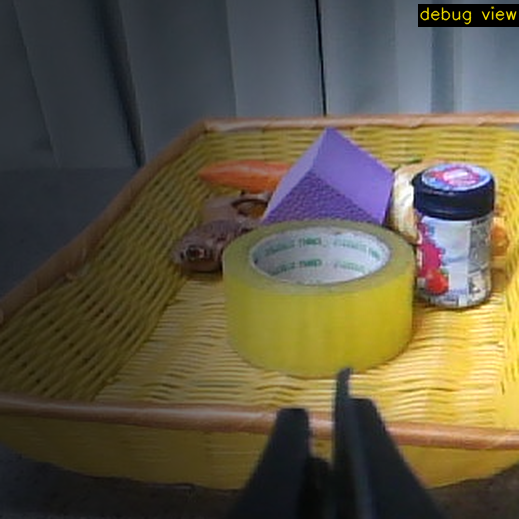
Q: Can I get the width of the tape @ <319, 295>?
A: 10.5 cm
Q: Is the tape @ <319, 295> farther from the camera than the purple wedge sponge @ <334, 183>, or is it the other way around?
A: the purple wedge sponge
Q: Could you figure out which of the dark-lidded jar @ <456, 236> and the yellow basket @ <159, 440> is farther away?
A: the dark-lidded jar
